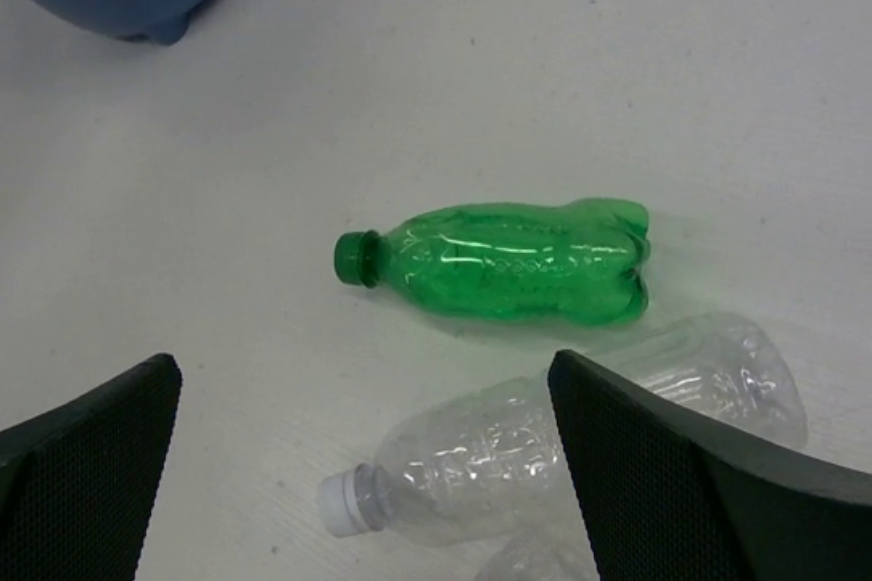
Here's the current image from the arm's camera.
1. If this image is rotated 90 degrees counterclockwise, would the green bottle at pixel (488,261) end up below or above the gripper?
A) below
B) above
B)
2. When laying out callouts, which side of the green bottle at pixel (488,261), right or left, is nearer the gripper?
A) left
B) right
A)
